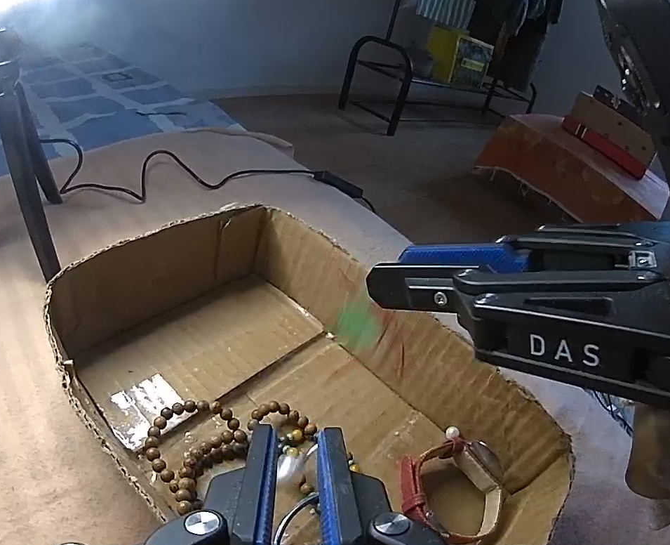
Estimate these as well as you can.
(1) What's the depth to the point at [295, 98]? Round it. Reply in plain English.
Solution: Along the camera's viewing axis, the point at [295, 98] is 1.9 metres out.
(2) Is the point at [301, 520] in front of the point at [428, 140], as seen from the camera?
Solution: Yes.
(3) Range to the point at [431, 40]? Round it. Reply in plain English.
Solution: The range from the camera to the point at [431, 40] is 1.8 metres.
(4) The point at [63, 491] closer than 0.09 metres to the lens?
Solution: No.
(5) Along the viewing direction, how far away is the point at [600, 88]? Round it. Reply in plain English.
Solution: The point at [600, 88] is at a depth of 1.5 metres.
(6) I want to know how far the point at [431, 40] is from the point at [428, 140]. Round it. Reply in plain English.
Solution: The point at [431, 40] and the point at [428, 140] are 0.5 metres apart.
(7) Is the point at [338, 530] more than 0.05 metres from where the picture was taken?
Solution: Yes.
